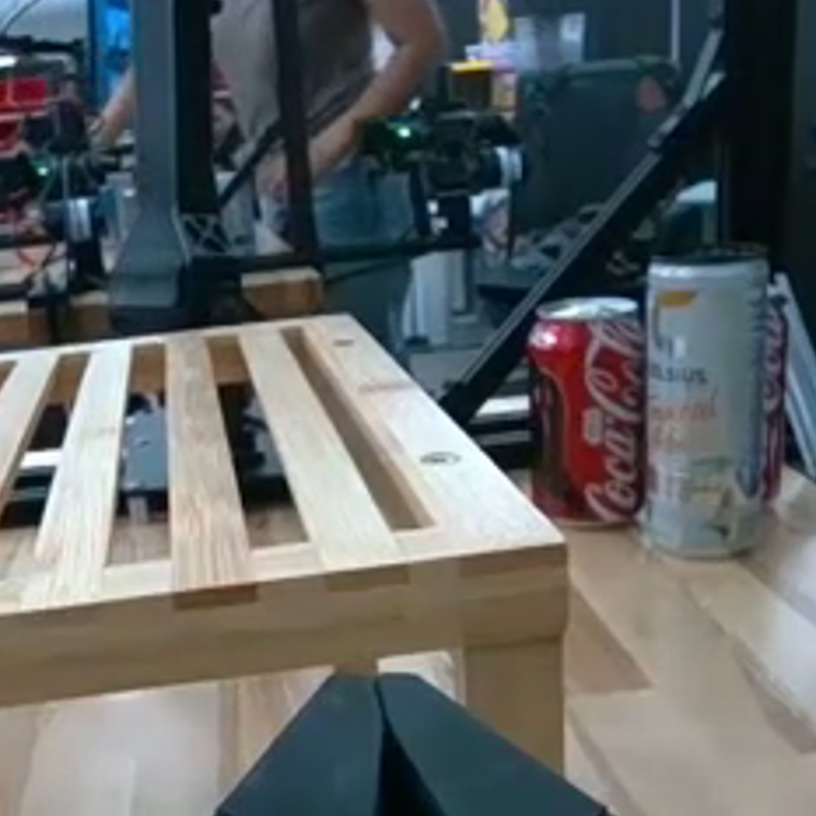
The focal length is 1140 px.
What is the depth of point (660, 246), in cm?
74.6
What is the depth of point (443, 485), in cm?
24.1
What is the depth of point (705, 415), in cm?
57.9
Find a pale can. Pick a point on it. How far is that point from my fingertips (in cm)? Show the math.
Where the fingertips would meet: pixel (382, 730), depth ≈ 11.0 cm
Pale can: pixel (716, 316), depth ≈ 56.0 cm
Forward = object depth - fingertip depth = 56.0 - 11.0 = 45.0 cm
Right of the fingertips ≈ 20.7 cm
Down from the fingertips ≈ -12.6 cm
Total distance = sqrt(forward^2 + right^2 + down^2) = sqrt(45.0^2 + 20.7^2 + (-12.6)^2) = 51.1 cm
